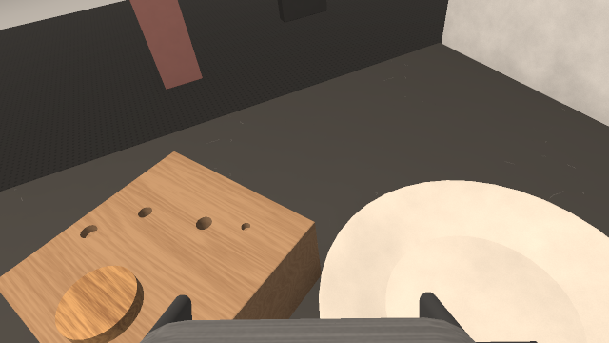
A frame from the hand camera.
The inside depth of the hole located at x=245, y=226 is 0.006 m.
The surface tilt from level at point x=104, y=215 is 0 degrees.
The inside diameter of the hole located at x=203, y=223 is 0.012 m.
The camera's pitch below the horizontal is 43 degrees.
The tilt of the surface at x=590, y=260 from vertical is 66 degrees.
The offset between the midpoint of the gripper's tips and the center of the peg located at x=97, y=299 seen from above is 0.150 m.
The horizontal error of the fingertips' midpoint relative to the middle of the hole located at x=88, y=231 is 0.216 m.
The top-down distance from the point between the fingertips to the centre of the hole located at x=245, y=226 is 0.128 m.
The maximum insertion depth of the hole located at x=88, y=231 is 0.007 m.
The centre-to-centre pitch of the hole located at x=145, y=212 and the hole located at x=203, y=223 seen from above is 0.054 m.
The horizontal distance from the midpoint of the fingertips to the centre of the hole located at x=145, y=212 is 0.195 m.
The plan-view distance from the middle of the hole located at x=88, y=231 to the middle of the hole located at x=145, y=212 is 0.043 m.
